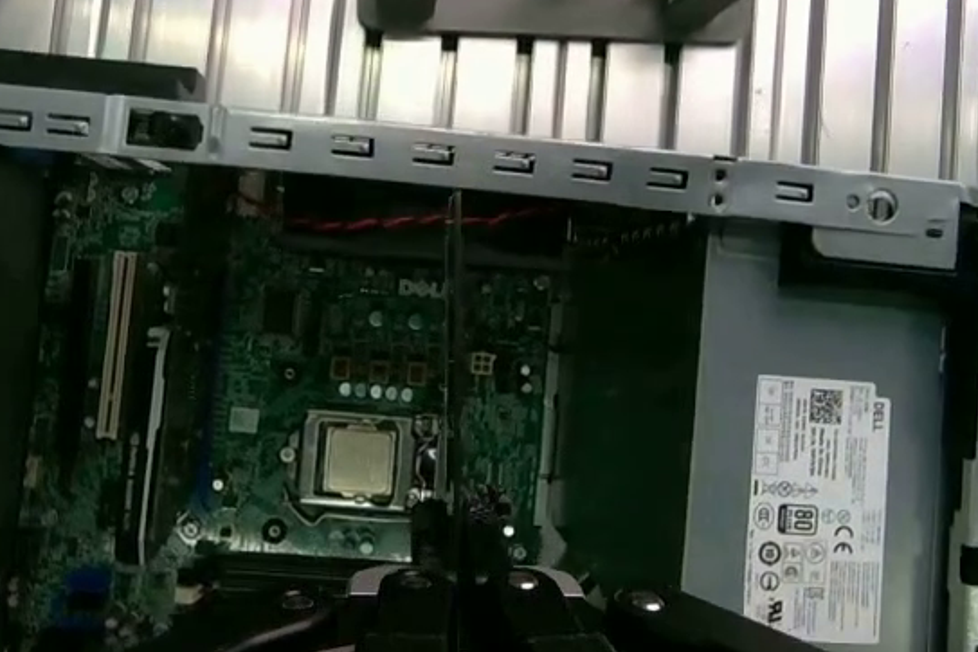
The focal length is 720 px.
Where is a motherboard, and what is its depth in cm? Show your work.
Pixel: (242, 397)
Edges: (35, 406), (546, 468)
Apparent size = √((546 − 35)² + (468 − 406)²) = 515 px
Real size ≈ 24.9 cm
Distance = focal length × real size / apparent size = 720 × 24.9 / 515 = 34.8 cm
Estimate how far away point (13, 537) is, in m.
0.329
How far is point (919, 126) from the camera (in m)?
0.383
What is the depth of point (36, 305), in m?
0.333
